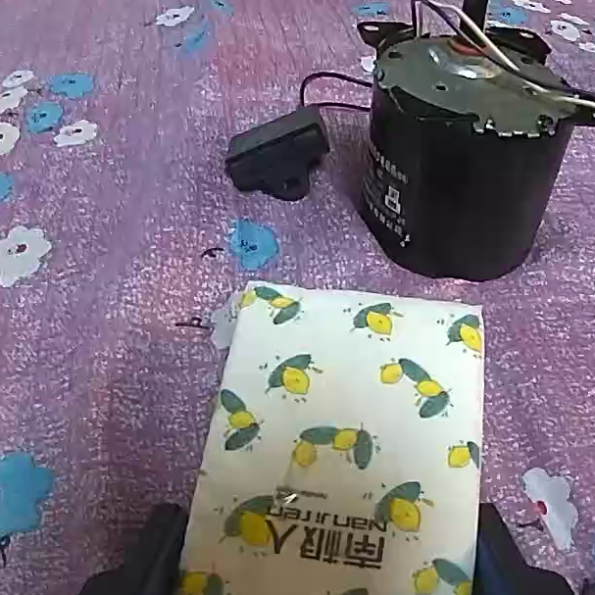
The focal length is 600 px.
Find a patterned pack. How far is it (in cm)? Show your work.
Pixel: (335, 506)
Opposite edges: (204, 455), (478, 487)
Size in pixels = sqrt((478 - 204)^2 + (487 - 455)^2) = 276 px
Physical size ≈ 5.2 cm
Distance from the camera = focal length * physical size / size in pixels = 600 * 5.2 / 276 = 11.3 cm
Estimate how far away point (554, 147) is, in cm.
14.2
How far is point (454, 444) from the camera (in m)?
0.11
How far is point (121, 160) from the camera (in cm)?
20.7
